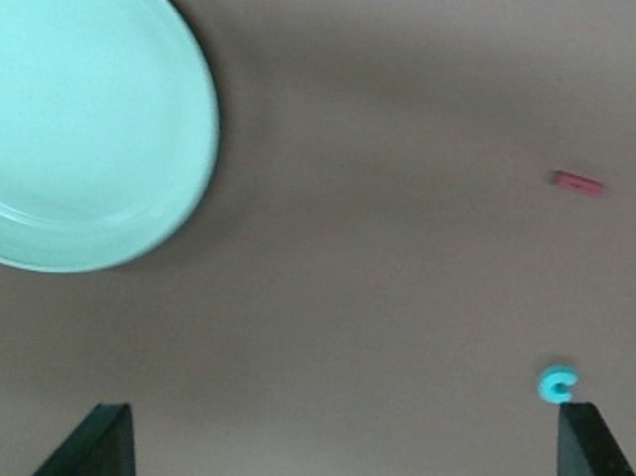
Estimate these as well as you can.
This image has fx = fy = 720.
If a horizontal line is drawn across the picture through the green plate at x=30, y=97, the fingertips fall below it.
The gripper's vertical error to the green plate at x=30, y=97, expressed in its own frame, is 6.9 centimeters up.
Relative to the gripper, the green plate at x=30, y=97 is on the left.
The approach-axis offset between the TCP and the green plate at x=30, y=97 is 25.2 centimeters.
